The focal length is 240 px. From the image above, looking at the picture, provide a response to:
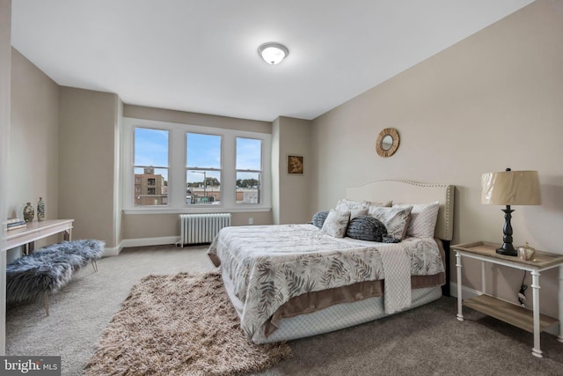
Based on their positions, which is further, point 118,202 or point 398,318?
point 118,202

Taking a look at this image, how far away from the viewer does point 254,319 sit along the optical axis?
1593mm

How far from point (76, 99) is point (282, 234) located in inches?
152

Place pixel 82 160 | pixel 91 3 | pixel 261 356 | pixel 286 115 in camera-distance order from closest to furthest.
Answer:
pixel 261 356
pixel 91 3
pixel 82 160
pixel 286 115

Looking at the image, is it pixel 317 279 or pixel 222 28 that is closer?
pixel 317 279

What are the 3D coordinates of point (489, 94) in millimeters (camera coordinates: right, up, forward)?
(1990, 892, 2283)

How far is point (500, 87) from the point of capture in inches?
87.0

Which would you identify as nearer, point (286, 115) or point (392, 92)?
point (392, 92)

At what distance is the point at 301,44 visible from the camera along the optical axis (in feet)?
8.41

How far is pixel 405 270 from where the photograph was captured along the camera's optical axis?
83.0 inches

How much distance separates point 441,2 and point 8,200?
4.63m

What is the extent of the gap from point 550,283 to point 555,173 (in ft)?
2.83

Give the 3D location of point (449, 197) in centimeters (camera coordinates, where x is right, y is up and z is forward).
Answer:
(178, -10, 253)

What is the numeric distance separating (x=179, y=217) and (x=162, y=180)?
2.64 feet

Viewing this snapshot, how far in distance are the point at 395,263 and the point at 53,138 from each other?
477cm

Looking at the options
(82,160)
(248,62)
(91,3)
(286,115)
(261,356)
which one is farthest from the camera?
(286,115)

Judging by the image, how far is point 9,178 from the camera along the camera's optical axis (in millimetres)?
2617

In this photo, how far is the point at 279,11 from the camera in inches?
83.2

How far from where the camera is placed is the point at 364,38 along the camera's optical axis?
2441 millimetres

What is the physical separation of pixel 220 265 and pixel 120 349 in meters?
1.45

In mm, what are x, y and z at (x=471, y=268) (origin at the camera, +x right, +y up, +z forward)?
(1922, -808, 2408)

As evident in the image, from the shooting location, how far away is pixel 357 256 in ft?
6.40

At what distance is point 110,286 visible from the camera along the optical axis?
8.89ft
